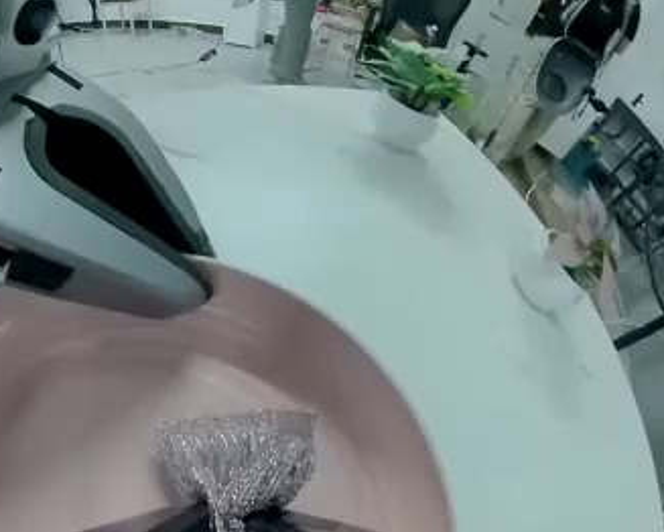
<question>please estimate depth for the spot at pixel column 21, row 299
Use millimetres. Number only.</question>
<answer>86</answer>
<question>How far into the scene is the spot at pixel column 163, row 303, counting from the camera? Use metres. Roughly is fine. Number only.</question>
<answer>0.10</answer>
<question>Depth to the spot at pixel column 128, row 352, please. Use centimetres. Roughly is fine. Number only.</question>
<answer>11</answer>
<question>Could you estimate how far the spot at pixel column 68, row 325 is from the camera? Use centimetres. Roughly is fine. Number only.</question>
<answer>10</answer>
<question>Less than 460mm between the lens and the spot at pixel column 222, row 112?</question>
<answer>Yep.</answer>
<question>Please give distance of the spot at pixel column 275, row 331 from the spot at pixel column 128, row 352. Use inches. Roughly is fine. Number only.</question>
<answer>3</answer>
